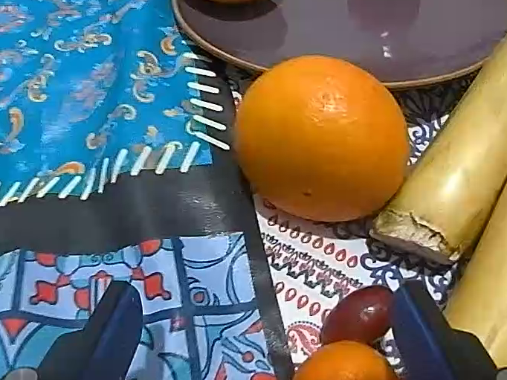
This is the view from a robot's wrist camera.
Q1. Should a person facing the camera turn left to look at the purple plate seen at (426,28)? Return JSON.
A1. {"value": "yes"}

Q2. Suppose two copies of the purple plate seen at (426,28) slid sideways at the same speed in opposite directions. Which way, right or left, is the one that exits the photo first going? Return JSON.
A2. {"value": "right"}

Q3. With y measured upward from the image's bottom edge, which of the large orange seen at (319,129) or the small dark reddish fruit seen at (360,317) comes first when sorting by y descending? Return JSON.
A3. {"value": "the large orange"}

